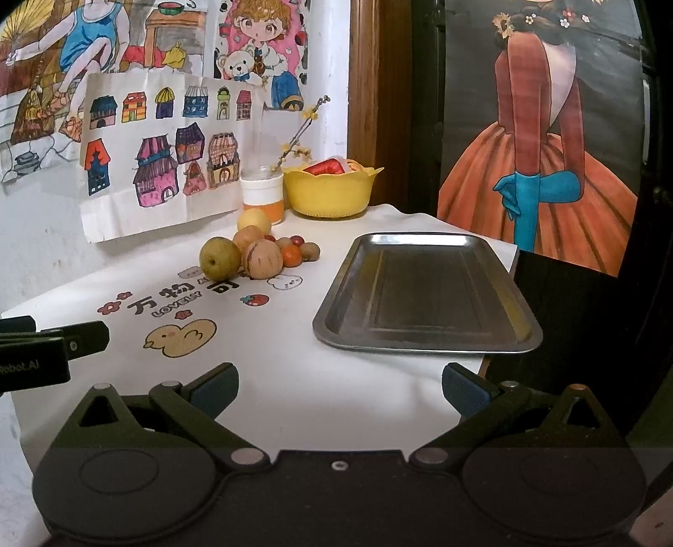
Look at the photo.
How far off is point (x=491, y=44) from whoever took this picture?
about 56.9 cm
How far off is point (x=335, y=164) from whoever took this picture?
about 55.3 cm
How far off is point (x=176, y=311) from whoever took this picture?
about 29.4 cm
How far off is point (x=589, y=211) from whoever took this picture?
about 62.1 cm
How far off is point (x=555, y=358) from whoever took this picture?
about 82.1 cm
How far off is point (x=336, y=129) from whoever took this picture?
about 70.4 cm
